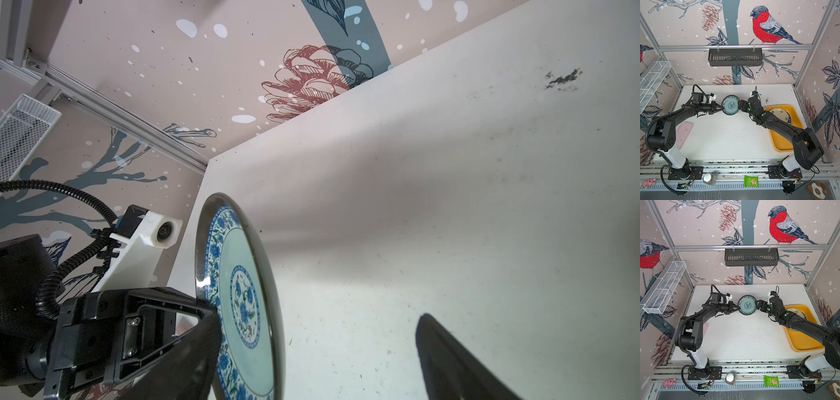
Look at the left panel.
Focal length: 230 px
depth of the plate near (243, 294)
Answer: 16.7 centimetres
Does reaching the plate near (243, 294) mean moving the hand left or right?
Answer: left
